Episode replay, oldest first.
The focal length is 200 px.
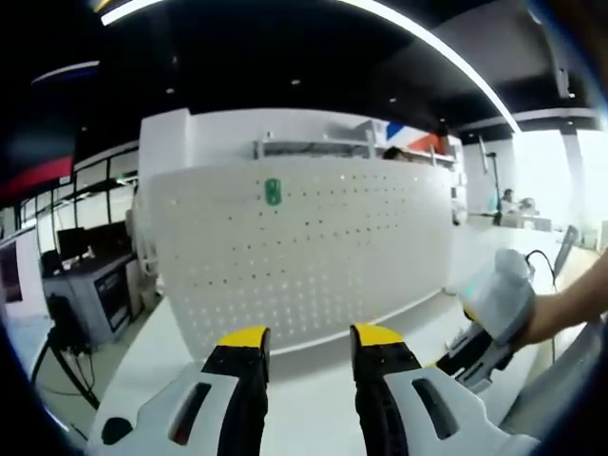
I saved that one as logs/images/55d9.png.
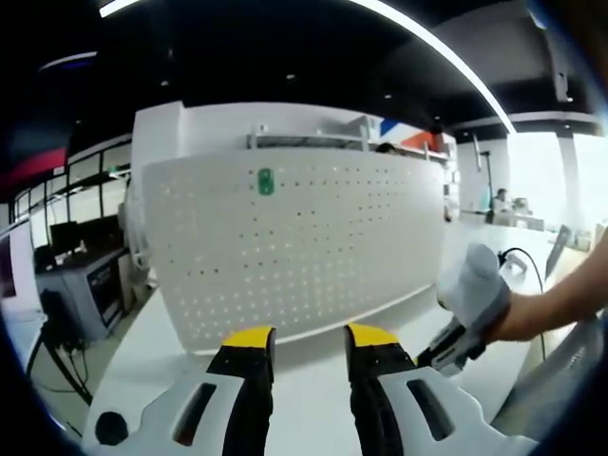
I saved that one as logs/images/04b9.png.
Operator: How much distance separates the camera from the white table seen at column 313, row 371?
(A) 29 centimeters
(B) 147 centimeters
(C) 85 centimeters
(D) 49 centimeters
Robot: (A) 29 centimeters
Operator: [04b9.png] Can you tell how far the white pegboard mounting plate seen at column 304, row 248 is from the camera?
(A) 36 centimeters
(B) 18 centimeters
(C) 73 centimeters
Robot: (A) 36 centimeters
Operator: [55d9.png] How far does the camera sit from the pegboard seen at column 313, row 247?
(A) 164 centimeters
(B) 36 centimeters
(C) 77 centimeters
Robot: (B) 36 centimeters
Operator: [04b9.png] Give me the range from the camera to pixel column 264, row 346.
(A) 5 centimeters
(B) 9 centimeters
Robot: (B) 9 centimeters
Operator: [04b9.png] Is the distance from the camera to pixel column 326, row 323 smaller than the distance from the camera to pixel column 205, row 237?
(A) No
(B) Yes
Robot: (A) No
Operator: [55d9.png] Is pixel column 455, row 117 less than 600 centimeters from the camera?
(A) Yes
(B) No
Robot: (A) Yes
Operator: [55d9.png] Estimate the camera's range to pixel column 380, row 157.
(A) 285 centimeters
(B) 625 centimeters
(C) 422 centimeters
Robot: (A) 285 centimeters
